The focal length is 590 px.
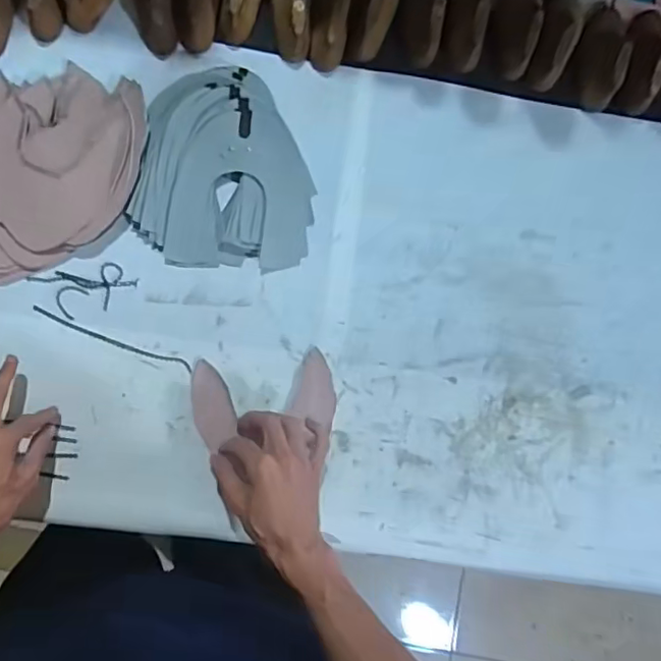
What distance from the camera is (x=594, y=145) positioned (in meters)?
0.810

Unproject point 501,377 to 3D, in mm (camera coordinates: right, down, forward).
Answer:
(195, 58, 730)

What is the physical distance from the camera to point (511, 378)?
73.4 cm

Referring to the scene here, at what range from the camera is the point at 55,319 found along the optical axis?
2.071 ft

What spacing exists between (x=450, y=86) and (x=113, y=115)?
1.367ft

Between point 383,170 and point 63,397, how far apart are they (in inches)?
18.24

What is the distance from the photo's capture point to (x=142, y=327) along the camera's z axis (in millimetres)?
653

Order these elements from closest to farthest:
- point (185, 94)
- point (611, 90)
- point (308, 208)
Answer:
point (185, 94) → point (308, 208) → point (611, 90)

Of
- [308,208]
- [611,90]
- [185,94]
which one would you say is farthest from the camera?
[611,90]

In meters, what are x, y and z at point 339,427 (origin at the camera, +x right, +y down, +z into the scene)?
(0.006, 0.113, 0.682)

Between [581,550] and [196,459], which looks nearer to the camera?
[196,459]

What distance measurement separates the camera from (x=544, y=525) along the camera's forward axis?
0.712m

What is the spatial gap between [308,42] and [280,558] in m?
0.591

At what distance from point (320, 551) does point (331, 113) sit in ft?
1.681

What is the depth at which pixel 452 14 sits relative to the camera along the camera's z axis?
76.6cm

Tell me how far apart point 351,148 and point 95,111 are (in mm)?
305

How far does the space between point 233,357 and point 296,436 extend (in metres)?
0.128

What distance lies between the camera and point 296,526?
0.543 metres

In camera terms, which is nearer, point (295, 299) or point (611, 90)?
point (295, 299)

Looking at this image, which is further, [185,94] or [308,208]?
[308,208]

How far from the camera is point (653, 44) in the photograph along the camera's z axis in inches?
30.60

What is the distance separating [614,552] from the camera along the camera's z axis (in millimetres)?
723

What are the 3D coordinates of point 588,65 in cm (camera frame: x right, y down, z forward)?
(31.1, -32.6, 80.6)
